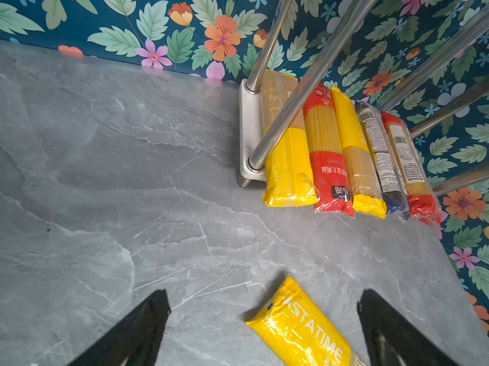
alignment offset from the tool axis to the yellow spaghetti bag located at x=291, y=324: Right by 1 inch, down by 8 inches
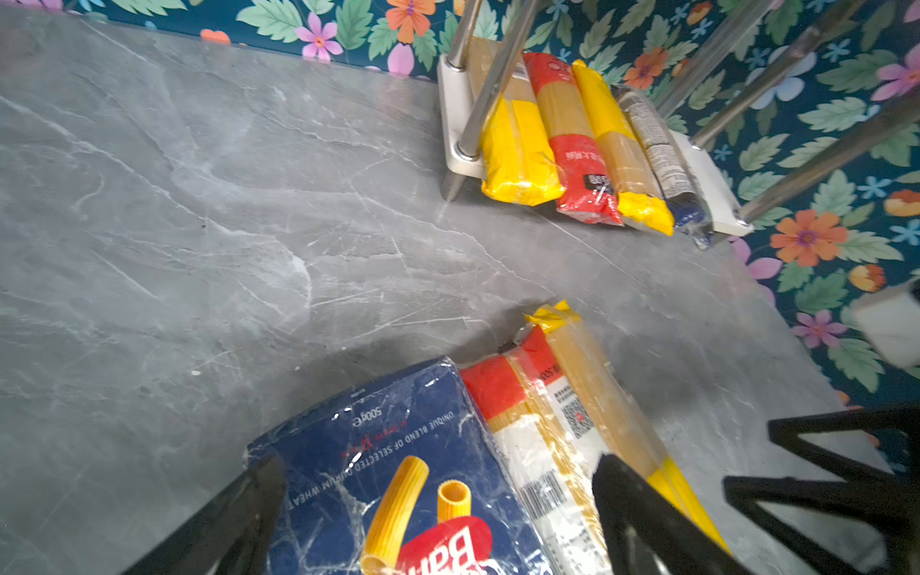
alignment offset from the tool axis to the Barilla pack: Left by 1 inch, down by 4 inches
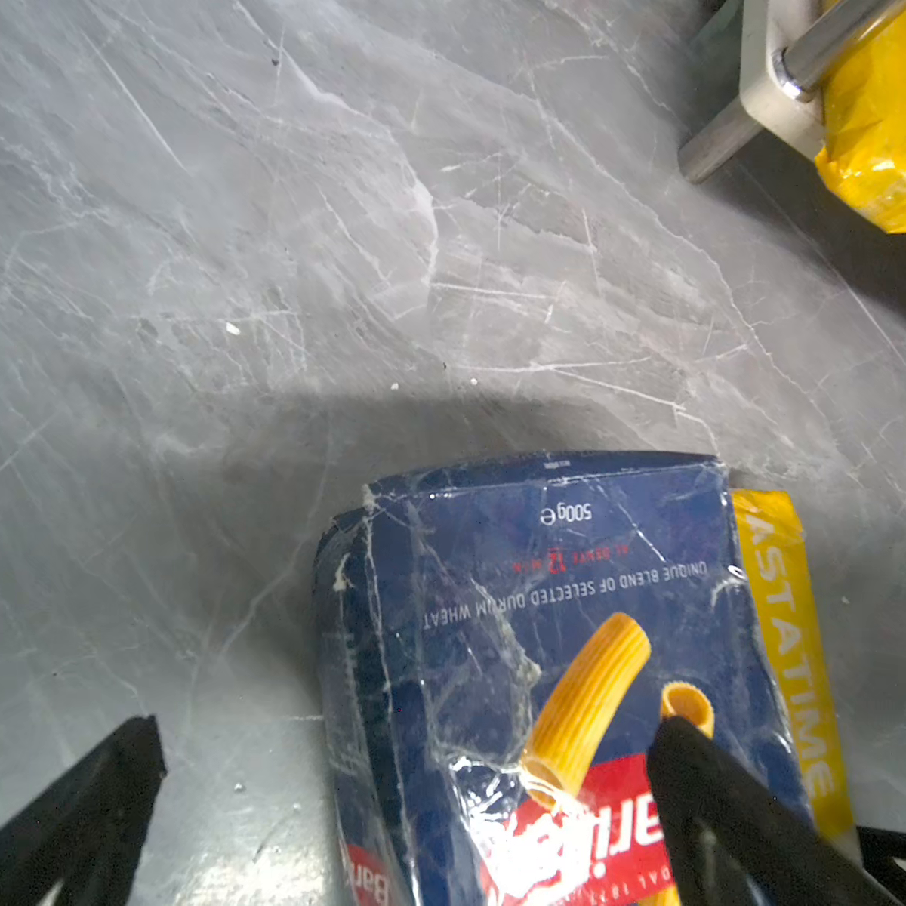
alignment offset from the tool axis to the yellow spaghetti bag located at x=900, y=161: Right by 9 inches, up by 4 inches
